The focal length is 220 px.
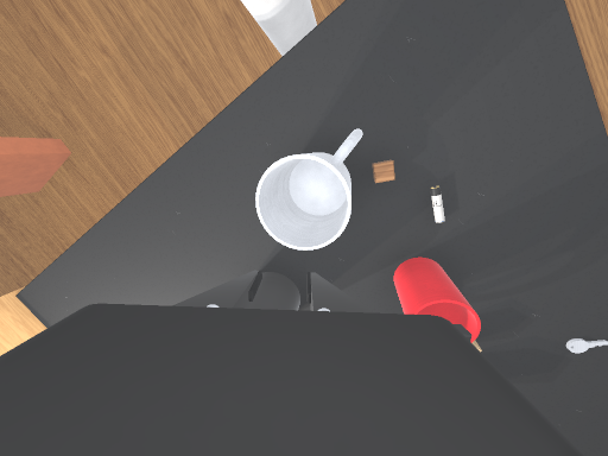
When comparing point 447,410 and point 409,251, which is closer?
point 447,410

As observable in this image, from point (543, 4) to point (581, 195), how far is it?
0.19 meters

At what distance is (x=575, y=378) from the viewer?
318 millimetres

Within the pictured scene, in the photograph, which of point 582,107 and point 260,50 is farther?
point 260,50

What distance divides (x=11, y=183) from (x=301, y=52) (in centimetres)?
212.6

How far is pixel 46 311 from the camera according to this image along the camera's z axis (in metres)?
0.51

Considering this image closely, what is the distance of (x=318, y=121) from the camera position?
0.901ft

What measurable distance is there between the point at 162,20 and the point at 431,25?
1449 mm

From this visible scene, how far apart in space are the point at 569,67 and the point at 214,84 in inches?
51.57

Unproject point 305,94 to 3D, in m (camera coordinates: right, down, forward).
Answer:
(0.002, -0.159, 0.268)

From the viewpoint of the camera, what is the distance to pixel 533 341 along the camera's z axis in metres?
0.31

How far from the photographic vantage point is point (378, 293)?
33.5 cm

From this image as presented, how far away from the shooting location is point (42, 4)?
118.5 cm

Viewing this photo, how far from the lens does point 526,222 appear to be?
266mm

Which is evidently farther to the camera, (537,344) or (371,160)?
(537,344)

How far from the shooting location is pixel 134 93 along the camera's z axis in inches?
49.03

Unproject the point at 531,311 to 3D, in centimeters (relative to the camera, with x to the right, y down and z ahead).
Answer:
(30.3, 11.2, 30.0)
